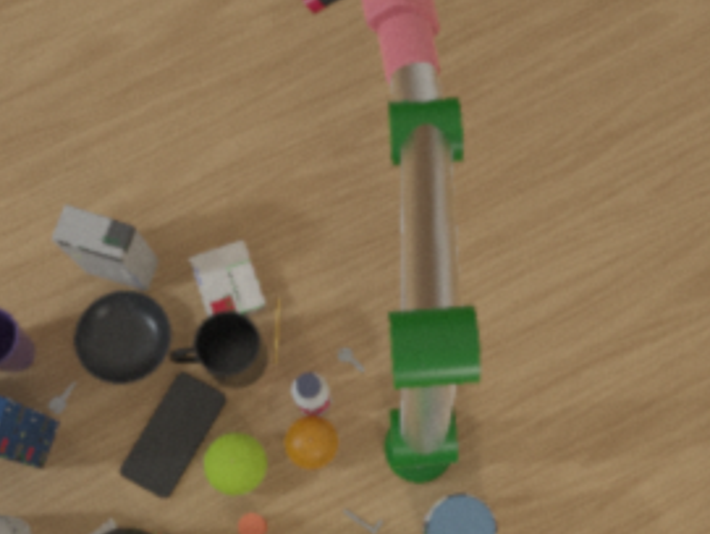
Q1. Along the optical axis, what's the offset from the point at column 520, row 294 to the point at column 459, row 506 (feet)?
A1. -0.7

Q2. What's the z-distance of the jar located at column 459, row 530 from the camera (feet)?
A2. 4.4

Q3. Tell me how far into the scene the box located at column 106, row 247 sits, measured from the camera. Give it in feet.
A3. 4.6

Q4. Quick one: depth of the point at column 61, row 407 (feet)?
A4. 5.0

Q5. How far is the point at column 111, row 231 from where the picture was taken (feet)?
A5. 4.6

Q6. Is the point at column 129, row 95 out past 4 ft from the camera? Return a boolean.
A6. true

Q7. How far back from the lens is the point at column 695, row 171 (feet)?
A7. 5.2

